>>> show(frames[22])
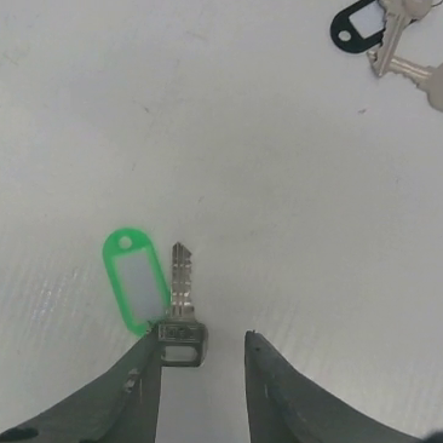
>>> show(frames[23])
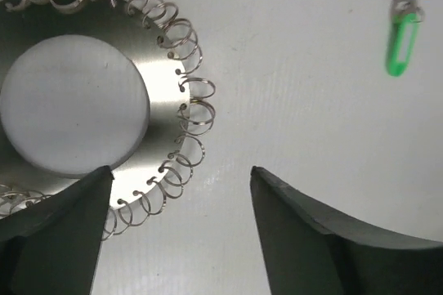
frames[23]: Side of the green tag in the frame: right.
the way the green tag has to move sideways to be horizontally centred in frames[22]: right.
